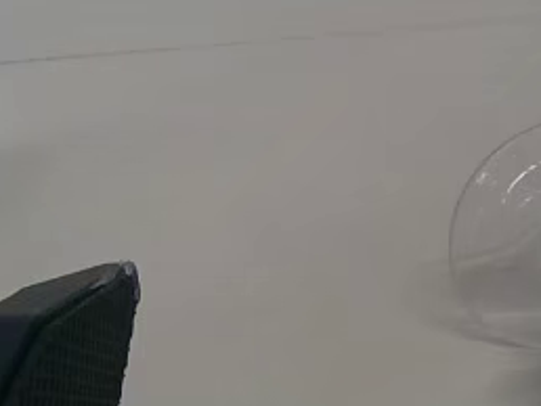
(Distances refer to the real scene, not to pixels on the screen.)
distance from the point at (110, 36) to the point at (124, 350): 28.5 cm.
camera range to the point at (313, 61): 36.0 cm.
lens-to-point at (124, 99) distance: 33.0 cm.
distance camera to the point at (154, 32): 37.3 cm.
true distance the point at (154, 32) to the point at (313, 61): 7.2 cm.
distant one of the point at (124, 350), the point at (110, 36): The point at (110, 36).
